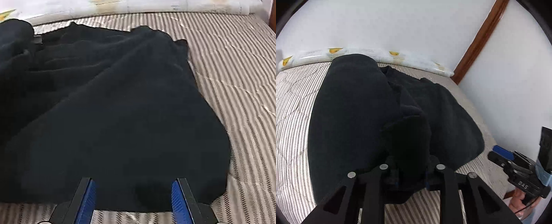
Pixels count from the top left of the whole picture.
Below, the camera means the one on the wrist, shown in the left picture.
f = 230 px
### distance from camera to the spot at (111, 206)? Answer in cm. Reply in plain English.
18.7 cm, roughly.

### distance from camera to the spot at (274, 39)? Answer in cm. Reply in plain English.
39.7 cm, roughly.

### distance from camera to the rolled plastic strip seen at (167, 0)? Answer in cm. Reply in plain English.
45.5 cm, roughly.

